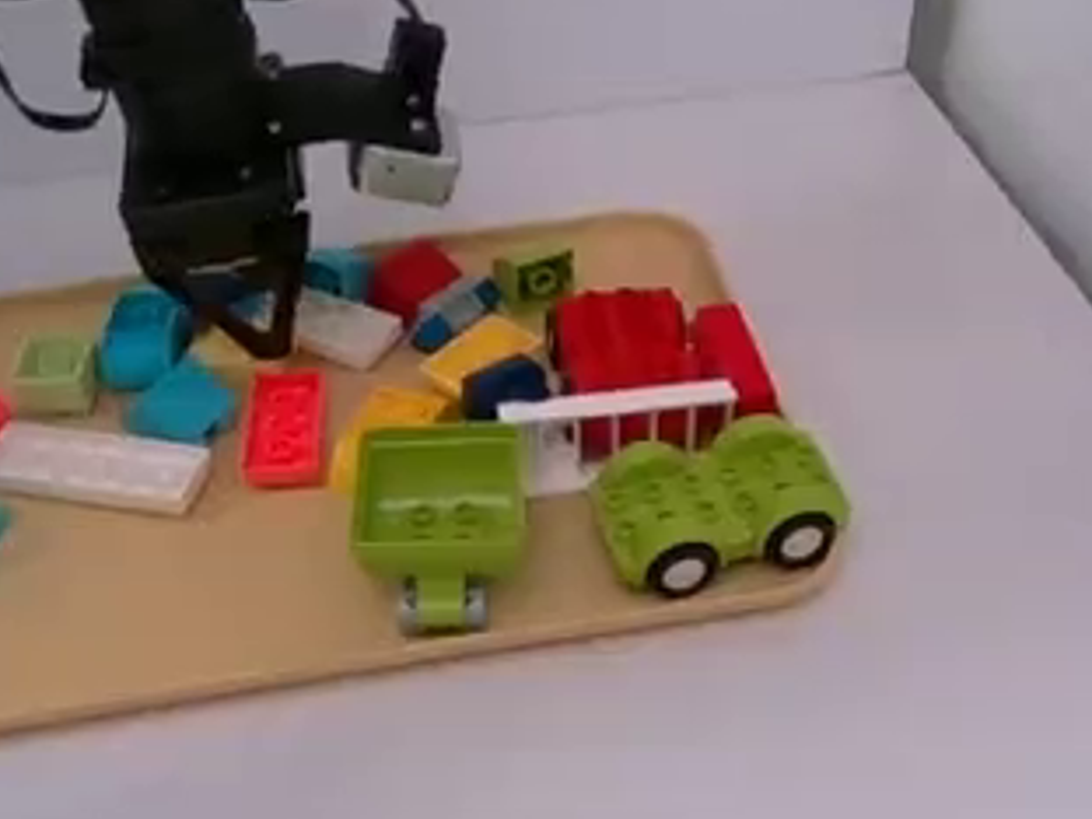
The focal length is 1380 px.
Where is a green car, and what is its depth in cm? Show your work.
Pixel: (684, 519)
Endpoints: (603, 534), (835, 478)
Apparent size = √((835 - 603)² + (534 - 478)²) = 239 px
Real size ≈ 9.3 cm
Depth = focal length × real size / apparent size = 1380 × 9.3 / 239 = 53.7 cm
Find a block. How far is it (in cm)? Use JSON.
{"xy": [36, 460], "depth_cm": 57.8}
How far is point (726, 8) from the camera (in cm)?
79.5
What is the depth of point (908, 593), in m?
0.54
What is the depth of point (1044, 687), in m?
0.50
